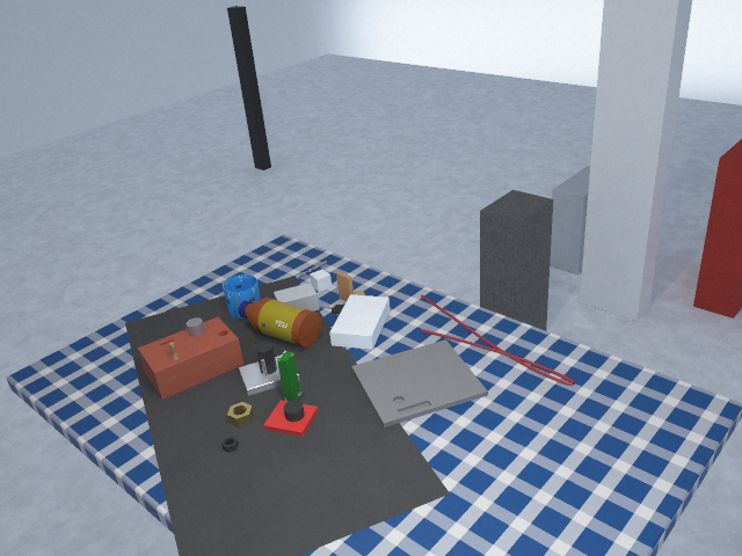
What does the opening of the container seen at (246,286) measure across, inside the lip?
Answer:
60 millimeters
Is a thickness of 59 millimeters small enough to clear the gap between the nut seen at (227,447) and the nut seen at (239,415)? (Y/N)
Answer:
N
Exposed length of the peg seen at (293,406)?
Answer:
16 millimeters
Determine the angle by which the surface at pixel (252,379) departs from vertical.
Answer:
89 degrees
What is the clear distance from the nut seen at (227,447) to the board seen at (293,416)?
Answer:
43 millimeters
